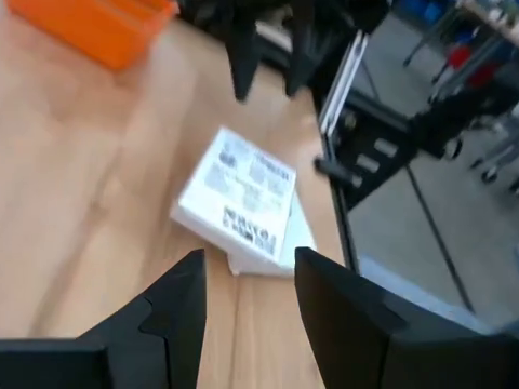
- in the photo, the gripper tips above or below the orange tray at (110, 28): below
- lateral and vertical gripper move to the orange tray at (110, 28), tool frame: left: 111 mm, up: 94 mm
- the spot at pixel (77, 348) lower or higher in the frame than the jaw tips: lower
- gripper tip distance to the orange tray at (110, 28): 304 mm
